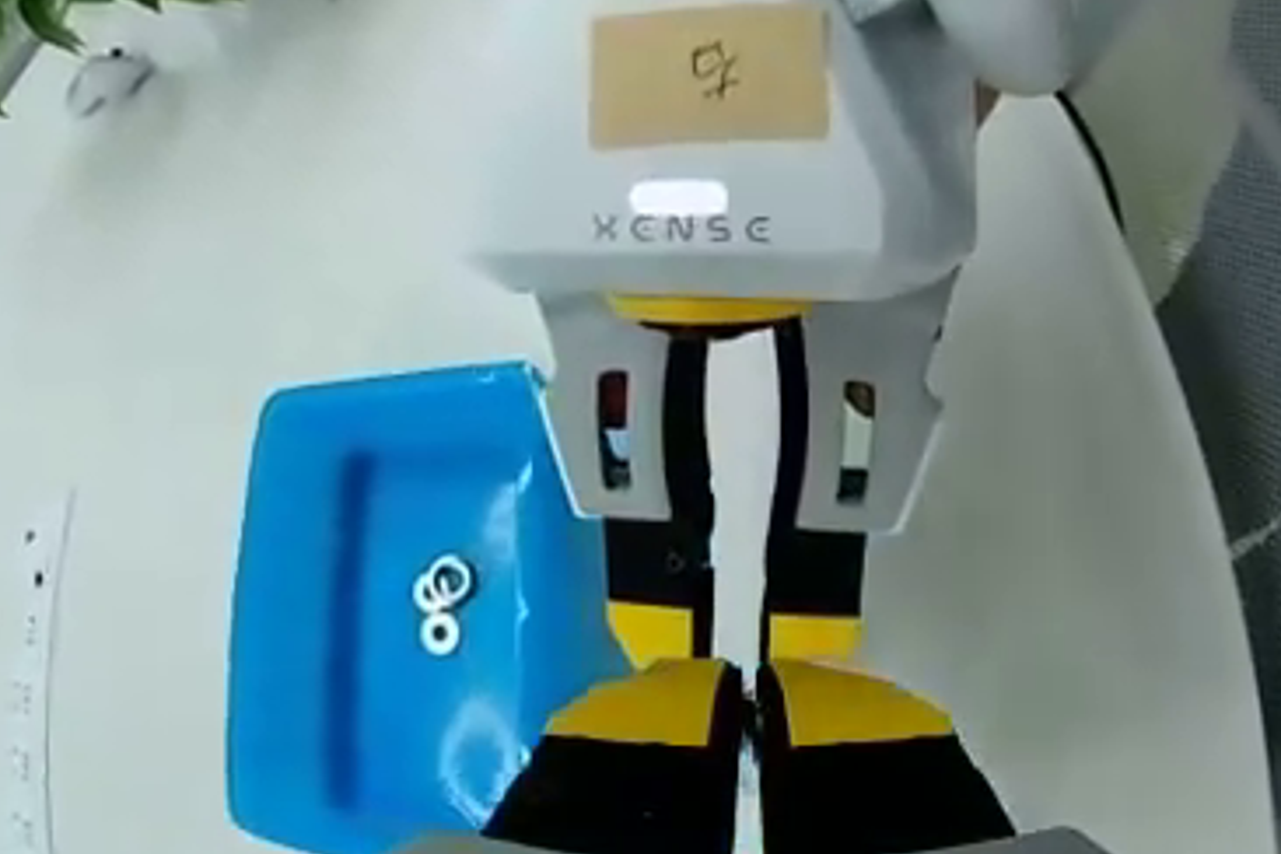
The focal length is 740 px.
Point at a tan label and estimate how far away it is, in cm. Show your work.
Location: (722, 71)
Edges: (593, 81), (824, 69)
Span in the image = sqrt((824 - 593)**2 + (81 - 69)**2) = 231 px
Physical span ~ 2.5 cm
Distance from the camera = focal length * physical span / span in the image = 740 * 2.5 / 231 = 8.0 cm
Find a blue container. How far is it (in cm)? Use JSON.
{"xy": [372, 736], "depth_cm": 22.1}
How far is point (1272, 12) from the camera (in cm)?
25.0
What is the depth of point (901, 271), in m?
0.082
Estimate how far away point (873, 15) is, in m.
0.079
